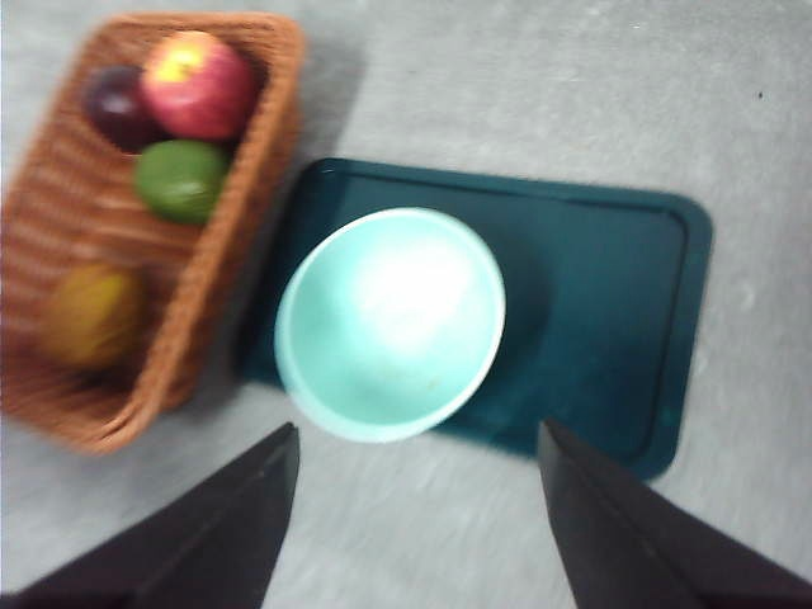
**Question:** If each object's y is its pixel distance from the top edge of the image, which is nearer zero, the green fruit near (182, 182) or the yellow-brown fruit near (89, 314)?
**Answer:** the green fruit

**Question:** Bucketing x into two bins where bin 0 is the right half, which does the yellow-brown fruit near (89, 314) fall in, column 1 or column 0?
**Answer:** column 1

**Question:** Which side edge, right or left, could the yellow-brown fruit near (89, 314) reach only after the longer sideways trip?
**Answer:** right

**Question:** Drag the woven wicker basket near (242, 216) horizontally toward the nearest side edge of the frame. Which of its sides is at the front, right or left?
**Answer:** left

